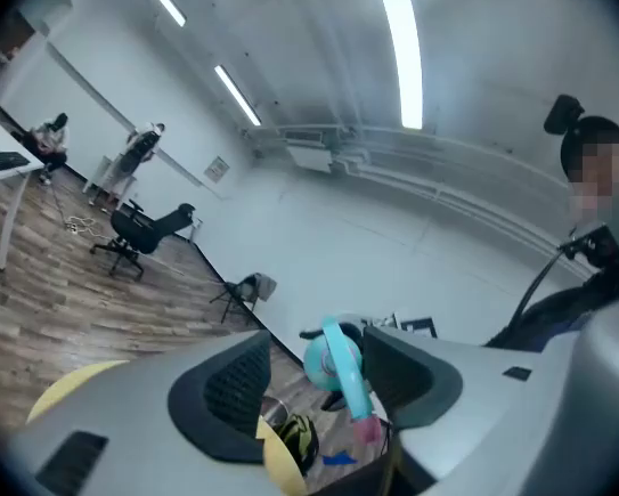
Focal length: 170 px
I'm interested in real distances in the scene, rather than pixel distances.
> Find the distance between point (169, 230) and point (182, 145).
approx 123.4 inches
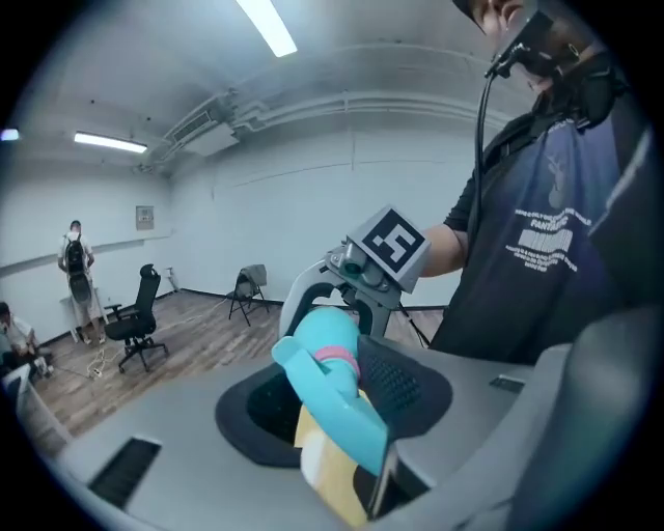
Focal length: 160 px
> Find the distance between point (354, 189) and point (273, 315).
approx 102.2 inches
